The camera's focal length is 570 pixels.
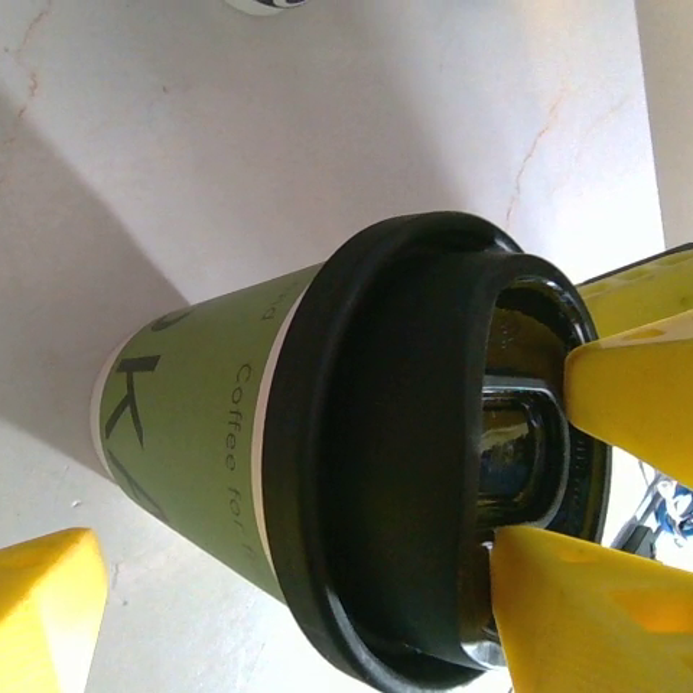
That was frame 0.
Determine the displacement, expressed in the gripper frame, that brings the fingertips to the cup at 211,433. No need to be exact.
left 15mm / up 12mm / forward 18mm

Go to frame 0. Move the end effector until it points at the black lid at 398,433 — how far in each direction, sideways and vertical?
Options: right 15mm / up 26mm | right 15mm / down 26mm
right 15mm / up 26mm

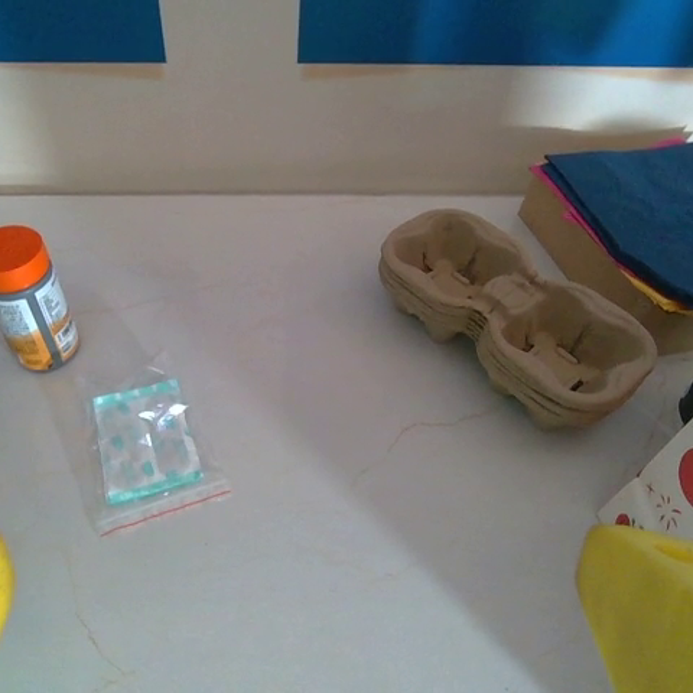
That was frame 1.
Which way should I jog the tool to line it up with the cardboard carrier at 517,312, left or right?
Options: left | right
right

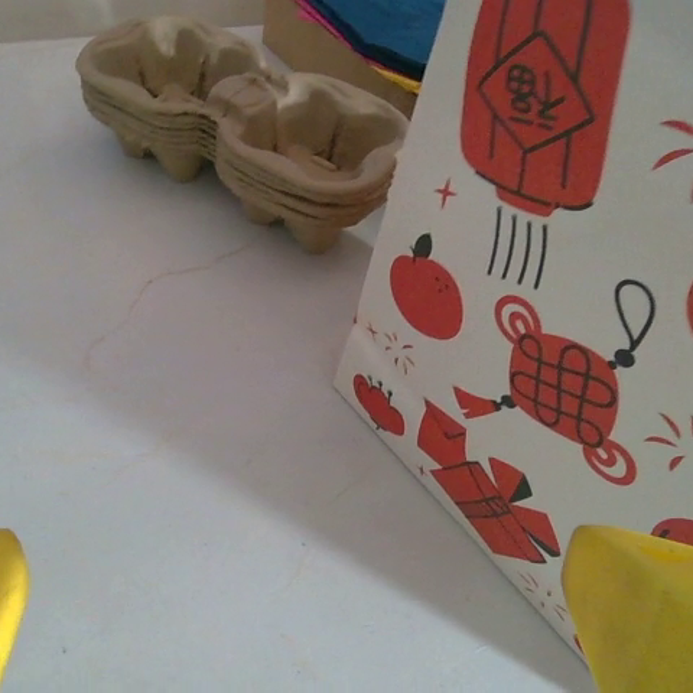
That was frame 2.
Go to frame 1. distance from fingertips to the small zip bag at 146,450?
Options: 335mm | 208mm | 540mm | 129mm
335mm

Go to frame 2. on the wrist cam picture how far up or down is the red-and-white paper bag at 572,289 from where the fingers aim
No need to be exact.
up 19mm

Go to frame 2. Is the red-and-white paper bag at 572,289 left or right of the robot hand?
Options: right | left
right

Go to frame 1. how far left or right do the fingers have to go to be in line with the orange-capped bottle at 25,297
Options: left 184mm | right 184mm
left 184mm

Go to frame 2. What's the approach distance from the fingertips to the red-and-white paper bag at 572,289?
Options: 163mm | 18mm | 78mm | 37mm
78mm

